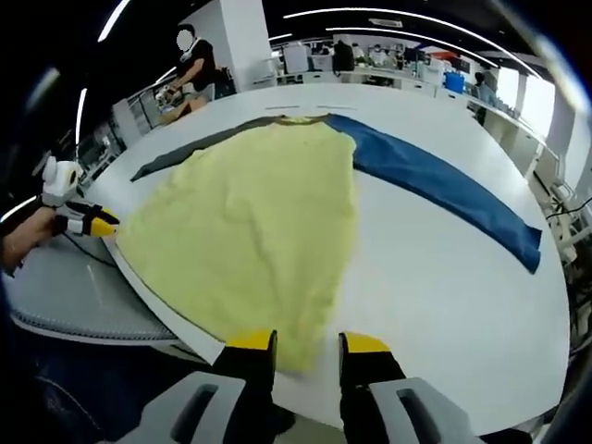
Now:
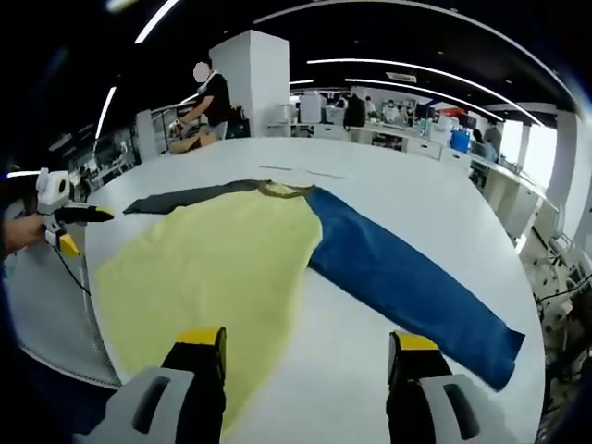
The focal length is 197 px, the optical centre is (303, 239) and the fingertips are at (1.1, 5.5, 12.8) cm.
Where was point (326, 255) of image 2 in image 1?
[363, 159]
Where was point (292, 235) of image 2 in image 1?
[326, 148]
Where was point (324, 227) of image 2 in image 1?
[354, 139]
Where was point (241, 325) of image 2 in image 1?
[305, 224]
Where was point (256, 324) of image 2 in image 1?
[321, 219]
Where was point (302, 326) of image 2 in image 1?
[365, 212]
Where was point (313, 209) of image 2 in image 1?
[336, 129]
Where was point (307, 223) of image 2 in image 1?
[337, 138]
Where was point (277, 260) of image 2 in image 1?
[322, 165]
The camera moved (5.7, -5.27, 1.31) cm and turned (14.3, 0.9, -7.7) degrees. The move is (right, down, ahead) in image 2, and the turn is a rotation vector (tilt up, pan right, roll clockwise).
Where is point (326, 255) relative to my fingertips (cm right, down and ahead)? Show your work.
In image 1: (363, 159)
Lens distortion: too large to triangulate
Depth by eye: about 24.3 cm
Right of the camera = (x - centre x) * depth / focal length = (326 - 303) * 24.3 / 197 = 2.8 cm
Down from the camera = (y - centre y) * depth / focal length = (255 - 239) * 24.3 / 197 = 2.0 cm
From the fingertips = (right, down, depth) - fingertips = (2.8, 2.0, 24.3) - (1.1, 5.5, 12.8) = (1.7, -3.5, 11.5) cm
If I closed now, would that point be between the fingertips? no
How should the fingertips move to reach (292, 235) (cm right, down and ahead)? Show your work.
In image 1: (326, 148)
Lens distortion: too large to triangulate
Depth by eye: about 25.6 cm
Right of the camera = (x - centre x) * depth / focal length = (292 - 303) * 25.6 / 197 = -1.4 cm
Down from the camera = (y - centre y) * depth / focal length = (235 - 239) * 25.6 / 197 = -0.5 cm
From the fingertips = (right, down, depth) - fingertips = (-1.4, -0.5, 25.6) - (1.1, 5.5, 12.8) = (-2.5, -6.0, 12.8) cm
If I closed now, would that point be between the fingertips? no
